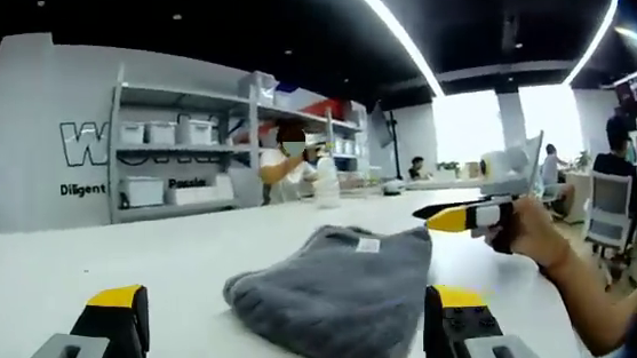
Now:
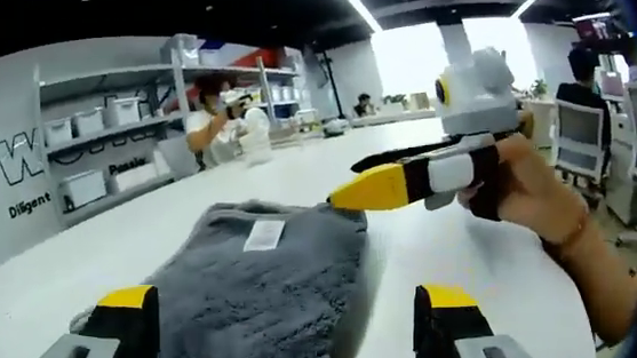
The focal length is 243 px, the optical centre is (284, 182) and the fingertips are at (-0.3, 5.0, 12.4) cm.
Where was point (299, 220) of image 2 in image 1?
[390, 240]
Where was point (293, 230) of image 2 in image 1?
[387, 246]
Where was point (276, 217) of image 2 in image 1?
[374, 238]
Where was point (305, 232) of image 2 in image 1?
[396, 247]
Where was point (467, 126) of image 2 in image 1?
[497, 190]
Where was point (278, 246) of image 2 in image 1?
[378, 253]
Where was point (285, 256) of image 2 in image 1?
[382, 261]
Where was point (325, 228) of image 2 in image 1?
[409, 246]
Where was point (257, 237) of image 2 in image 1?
[363, 247]
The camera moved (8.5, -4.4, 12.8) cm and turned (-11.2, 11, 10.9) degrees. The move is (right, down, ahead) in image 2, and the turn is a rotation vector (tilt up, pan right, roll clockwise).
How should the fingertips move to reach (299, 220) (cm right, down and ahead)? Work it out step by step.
In image 1: (390, 240)
Lens distortion: too large to triangulate
Depth by eye ≈ 21.8 cm
Right of the camera = (x − centre x) × depth / focal length = (299 − 284) × 21.8 / 243 = 1.3 cm
Down from the camera = (y − centre y) × depth / focal length = (220 − 182) × 21.8 / 243 = 3.4 cm
From the fingertips = (right, down, depth) − fingertips = (1.3, 3.4, 21.8) − (-0.3, 5.0, 12.4) = (1.6, -1.6, 9.4) cm
If I closed now, would that point be between the fingertips? no
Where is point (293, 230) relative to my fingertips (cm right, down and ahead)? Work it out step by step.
In image 1: (387, 246)
Lens distortion: too large to triangulate
Depth by eye ≈ 21.0 cm
Right of the camera = (x − centre x) × depth / focal length = (293 − 284) × 21.0 / 243 = 0.8 cm
Down from the camera = (y − centre y) × depth / focal length = (230 − 182) × 21.0 / 243 = 4.1 cm
From the fingertips = (right, down, depth) − fingertips = (0.8, 4.1, 21.0) − (-0.3, 5.0, 12.4) = (1.1, -0.9, 8.6) cm
If I closed now, would that point be between the fingertips? no
